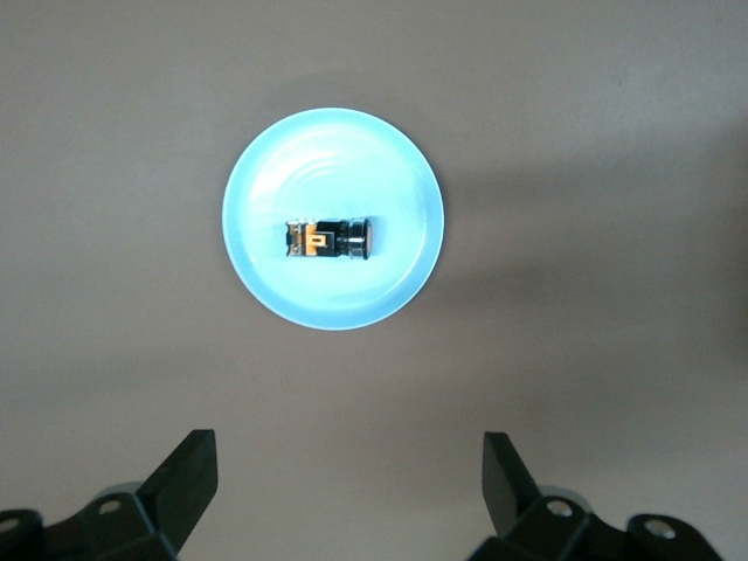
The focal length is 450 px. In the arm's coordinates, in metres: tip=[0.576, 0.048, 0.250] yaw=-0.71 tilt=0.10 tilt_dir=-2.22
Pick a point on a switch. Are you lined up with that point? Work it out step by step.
Switch: at (327, 239)
Where the gripper would land: (364, 302)
Error right in the picture ≈ -0.027 m
Error up in the picture ≈ 0.060 m
Picture right, in the arm's axes = (cos(yaw), sin(yaw)) = (cos(-0.71), sin(-0.71)) = (0.758, -0.652)
Picture up, in the arm's axes = (-sin(yaw), cos(yaw)) = (0.652, 0.758)
Move = error right × picture right + error up × picture up = -0.027 × (0.758, -0.652) + 0.060 × (0.652, 0.758) = (0.019, 0.063) m
New position = tip + move = (0.576, 0.048) + (0.019, 0.063) = (0.595, 0.111) m
Distance to move = √(0.019² + 0.063²) = 0.066 m
Lined up (within 0.02 m)? 0.066 ≥ 0.02, so no
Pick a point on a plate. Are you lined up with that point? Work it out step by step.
Plate: at (339, 147)
Where the gripper would land: (364, 302)
Error right in the picture ≈ -0.018 m
Error up in the picture ≈ 0.133 m
Picture right, in the arm's axes = (cos(yaw), sin(yaw)) = (cos(-0.71), sin(-0.71)) = (0.758, -0.652)
Picture up, in the arm's axes = (-sin(yaw), cos(yaw)) = (0.652, 0.758)
Move = error right × picture right + error up × picture up = -0.018 × (0.758, -0.652) + 0.133 × (0.652, 0.758) = (0.073, 0.113) m
New position = tip + move = (0.576, 0.048) + (0.073, 0.113) = (0.649, 0.161) m
Distance to move = √(0.073² + 0.113²) = 0.135 m
Lined up (within 0.02 m)? 0.135 ≥ 0.02, so no
